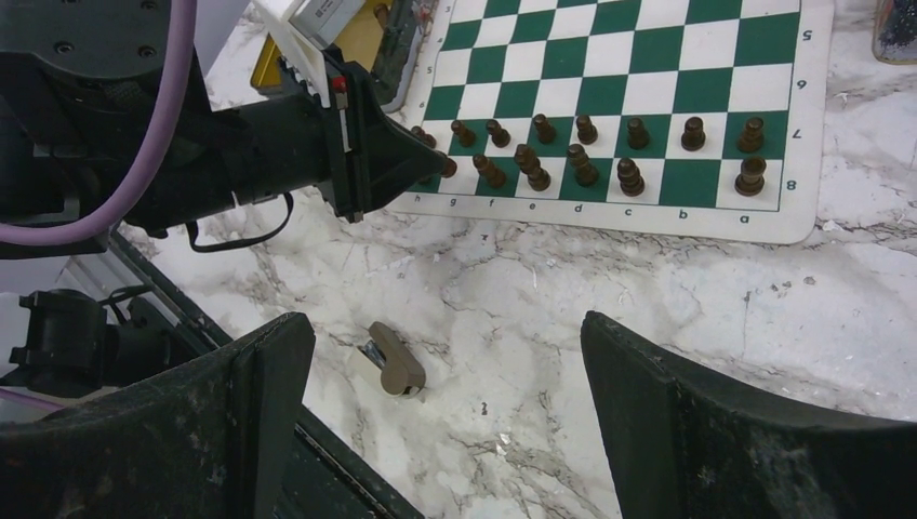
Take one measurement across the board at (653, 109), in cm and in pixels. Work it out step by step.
True size ≈ 34.3 cm
Endpoints: (409, 90), (821, 123)
Size in the image = √((821 − 409)² + (123 − 90)²) = 413 px
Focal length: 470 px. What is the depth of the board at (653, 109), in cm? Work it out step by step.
Distance from the camera = focal length × true size ÷ size in the image = 470 × 34.3 ÷ 413 = 39.0 cm
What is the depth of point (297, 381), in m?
0.136
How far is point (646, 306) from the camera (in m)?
0.324
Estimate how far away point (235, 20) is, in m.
0.688
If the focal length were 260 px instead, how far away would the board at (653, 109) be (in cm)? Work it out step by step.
Distance from the camera = focal length × true size ÷ size in the image = 260 × 34.3 ÷ 413 = 21.6 cm
